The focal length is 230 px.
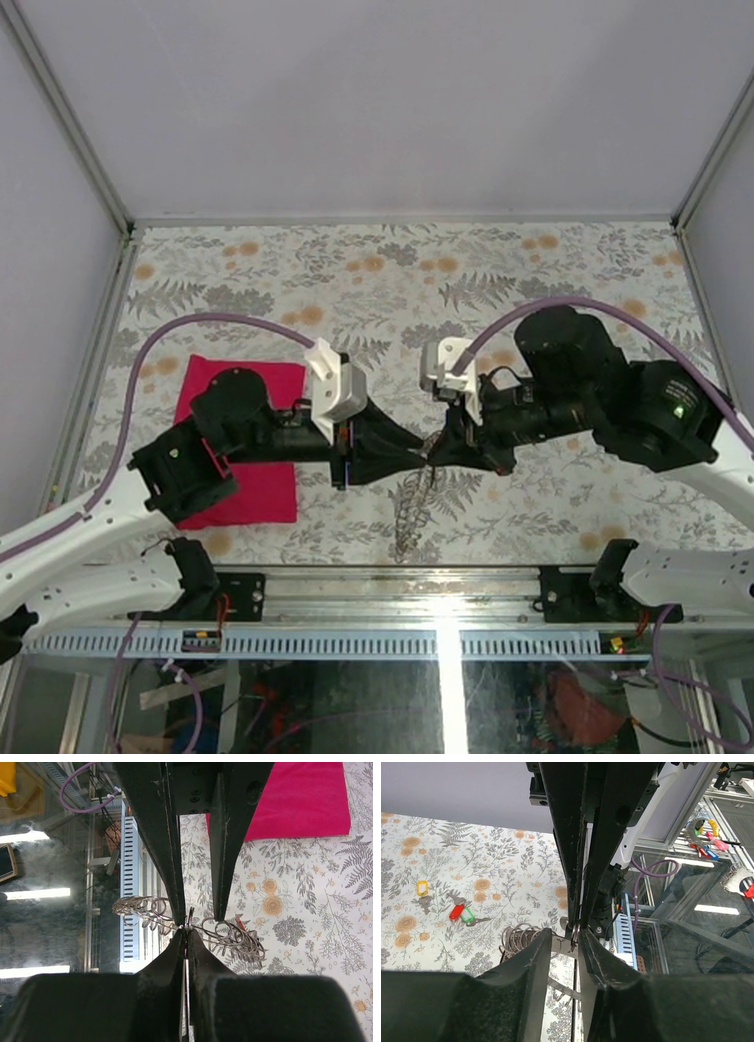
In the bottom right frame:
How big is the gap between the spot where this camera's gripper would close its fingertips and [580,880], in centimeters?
3.9

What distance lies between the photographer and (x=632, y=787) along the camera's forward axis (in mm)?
95

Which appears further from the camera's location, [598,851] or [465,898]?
[465,898]

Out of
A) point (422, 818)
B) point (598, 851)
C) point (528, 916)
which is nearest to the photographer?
point (598, 851)

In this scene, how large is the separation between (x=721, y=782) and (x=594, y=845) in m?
1.264

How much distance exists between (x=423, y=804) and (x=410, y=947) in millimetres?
509

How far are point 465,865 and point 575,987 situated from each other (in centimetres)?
42.4

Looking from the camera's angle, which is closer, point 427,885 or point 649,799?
point 649,799

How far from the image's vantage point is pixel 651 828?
29.35 inches

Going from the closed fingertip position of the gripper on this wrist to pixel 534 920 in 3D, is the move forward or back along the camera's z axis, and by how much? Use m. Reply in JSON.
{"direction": "forward", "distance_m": 0.375}

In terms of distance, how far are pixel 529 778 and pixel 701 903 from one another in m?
0.600

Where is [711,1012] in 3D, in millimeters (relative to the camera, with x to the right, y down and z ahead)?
(19, 14, 30)

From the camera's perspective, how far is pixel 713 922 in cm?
58.6

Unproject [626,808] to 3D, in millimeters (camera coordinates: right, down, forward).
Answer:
(26, -44, 103)

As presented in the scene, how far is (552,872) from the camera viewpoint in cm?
62.5

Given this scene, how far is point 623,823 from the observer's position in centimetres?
10.9

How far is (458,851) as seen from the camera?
63.1cm

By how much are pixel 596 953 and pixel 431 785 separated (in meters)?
0.807

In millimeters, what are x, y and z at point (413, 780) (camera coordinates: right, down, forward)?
(-458, -368, 663)

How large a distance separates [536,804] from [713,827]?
85.4cm

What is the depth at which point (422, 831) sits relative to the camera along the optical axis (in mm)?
663

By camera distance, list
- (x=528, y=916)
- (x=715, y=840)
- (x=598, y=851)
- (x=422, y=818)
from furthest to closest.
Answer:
(x=715, y=840) > (x=422, y=818) > (x=528, y=916) > (x=598, y=851)

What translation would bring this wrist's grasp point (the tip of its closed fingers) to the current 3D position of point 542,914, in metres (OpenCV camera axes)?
(-0.059, 0.004, 0.388)

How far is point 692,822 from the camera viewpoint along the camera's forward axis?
2.748 ft

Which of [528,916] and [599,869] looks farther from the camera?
[528,916]

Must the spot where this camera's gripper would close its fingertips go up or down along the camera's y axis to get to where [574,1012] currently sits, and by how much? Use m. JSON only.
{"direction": "down", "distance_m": 0.179}

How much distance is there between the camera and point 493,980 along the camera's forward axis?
0.067 m
